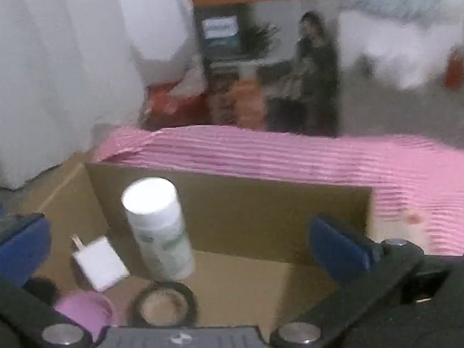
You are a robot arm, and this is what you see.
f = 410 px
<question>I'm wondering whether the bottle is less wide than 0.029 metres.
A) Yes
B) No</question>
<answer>B)</answer>
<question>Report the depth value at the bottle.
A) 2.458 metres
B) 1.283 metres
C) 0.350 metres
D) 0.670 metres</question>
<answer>C)</answer>
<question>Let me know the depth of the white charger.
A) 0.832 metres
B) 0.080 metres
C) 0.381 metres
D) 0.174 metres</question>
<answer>C)</answer>
